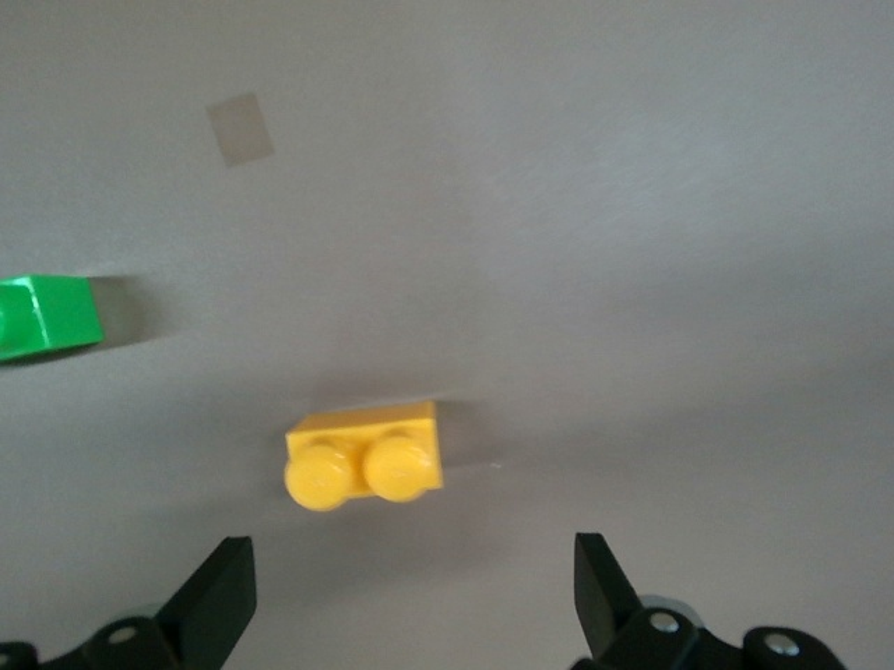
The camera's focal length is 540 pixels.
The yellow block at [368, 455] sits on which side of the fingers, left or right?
Left.
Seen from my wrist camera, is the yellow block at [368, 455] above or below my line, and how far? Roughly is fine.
Up by 1 cm.
